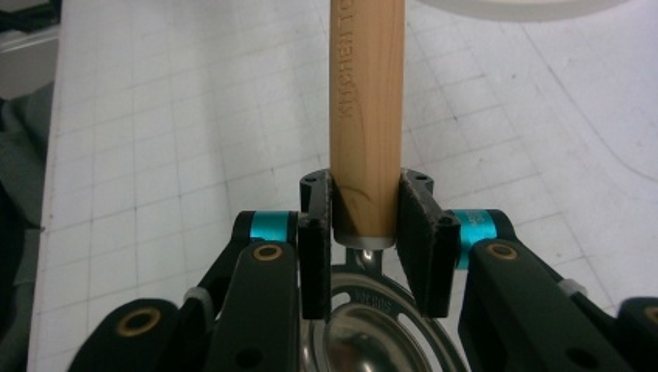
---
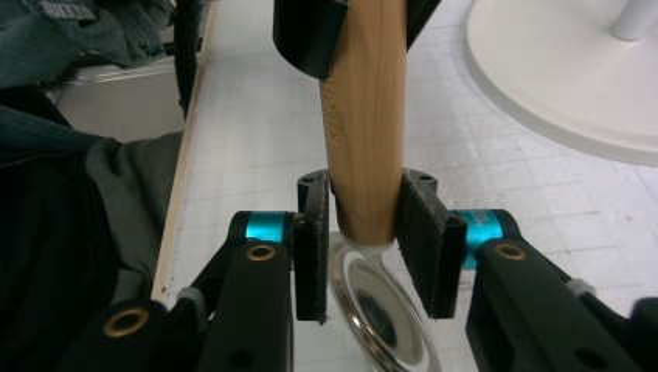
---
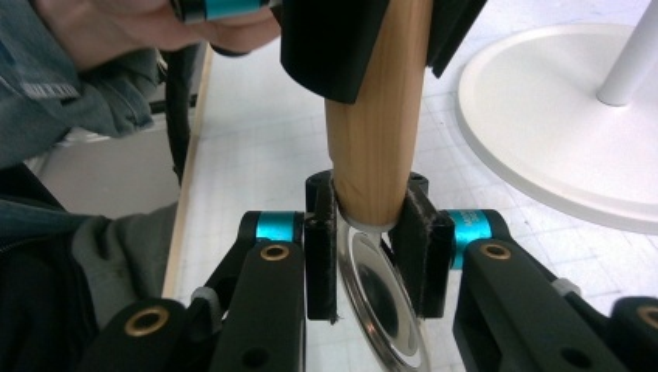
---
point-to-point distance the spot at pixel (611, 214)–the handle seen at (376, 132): 18.6 cm
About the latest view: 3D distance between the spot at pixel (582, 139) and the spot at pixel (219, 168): 25.7 cm
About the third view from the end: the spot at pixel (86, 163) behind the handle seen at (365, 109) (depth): 10.2 cm
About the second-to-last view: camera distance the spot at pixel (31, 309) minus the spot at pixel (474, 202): 3.6 cm
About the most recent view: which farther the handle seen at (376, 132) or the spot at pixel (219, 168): the spot at pixel (219, 168)
